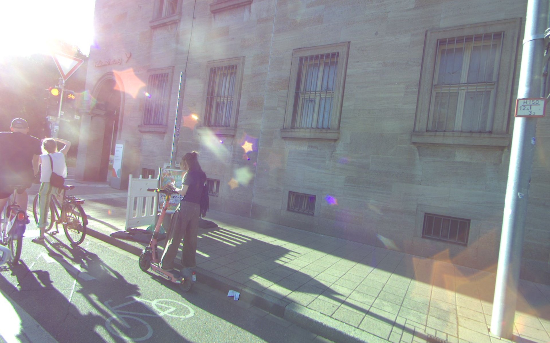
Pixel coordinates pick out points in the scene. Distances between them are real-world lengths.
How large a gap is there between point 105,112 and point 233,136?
8949 millimetres

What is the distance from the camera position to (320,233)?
721 centimetres

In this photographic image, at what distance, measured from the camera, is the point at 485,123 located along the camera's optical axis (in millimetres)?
5841

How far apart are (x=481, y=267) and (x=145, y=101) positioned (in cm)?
1188

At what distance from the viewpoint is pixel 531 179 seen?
3.08m

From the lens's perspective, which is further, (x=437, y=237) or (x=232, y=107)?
(x=232, y=107)

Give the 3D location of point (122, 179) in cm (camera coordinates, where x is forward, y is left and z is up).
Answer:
(1141, 619, -3)

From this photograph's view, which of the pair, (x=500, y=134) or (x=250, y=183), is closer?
(x=500, y=134)

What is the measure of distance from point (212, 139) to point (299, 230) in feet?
13.7

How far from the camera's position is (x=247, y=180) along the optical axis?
27.9ft

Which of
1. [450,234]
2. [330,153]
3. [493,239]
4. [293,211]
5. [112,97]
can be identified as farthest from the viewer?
[112,97]

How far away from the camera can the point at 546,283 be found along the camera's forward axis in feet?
16.3

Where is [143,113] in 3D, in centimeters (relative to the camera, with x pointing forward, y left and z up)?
(1131, 530, 255)

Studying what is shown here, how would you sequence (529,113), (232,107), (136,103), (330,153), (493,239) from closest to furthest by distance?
(529,113) < (493,239) < (330,153) < (232,107) < (136,103)

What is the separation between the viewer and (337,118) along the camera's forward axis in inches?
281

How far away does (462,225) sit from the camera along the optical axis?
585 centimetres

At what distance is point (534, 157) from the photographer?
3.06 m

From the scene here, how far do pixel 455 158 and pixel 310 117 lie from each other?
365 cm

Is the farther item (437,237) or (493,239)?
(437,237)

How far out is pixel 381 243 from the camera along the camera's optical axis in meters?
6.41

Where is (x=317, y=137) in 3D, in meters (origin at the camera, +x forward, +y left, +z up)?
(7.31, -1.07, 1.05)

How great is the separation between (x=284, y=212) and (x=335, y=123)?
2.67 metres

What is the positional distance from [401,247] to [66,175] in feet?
21.9
